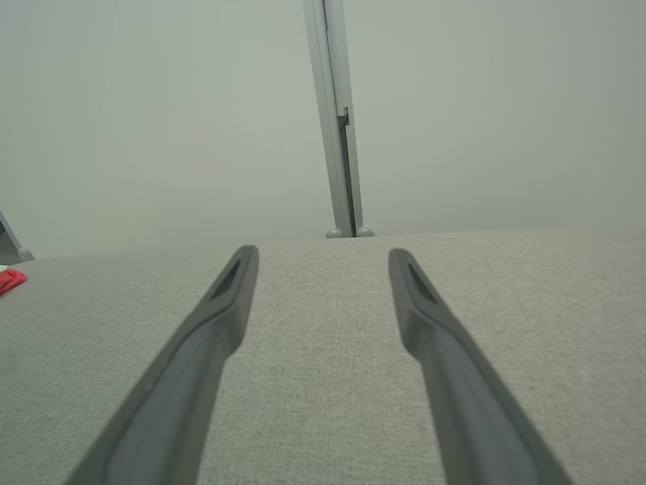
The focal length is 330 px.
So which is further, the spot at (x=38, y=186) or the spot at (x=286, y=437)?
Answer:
The spot at (x=38, y=186)
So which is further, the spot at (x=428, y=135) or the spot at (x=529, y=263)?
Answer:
The spot at (x=428, y=135)
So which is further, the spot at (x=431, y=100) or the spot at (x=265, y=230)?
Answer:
The spot at (x=265, y=230)
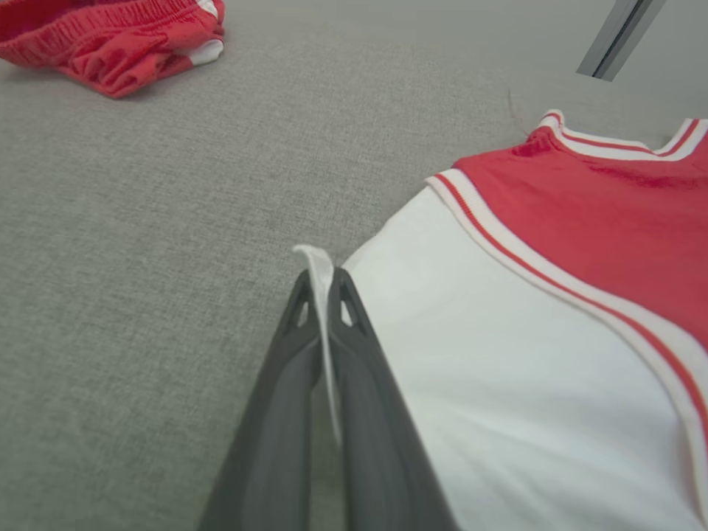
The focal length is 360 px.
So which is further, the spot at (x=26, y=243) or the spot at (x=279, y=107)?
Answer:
The spot at (x=279, y=107)
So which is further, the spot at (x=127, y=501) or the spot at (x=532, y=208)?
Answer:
The spot at (x=532, y=208)
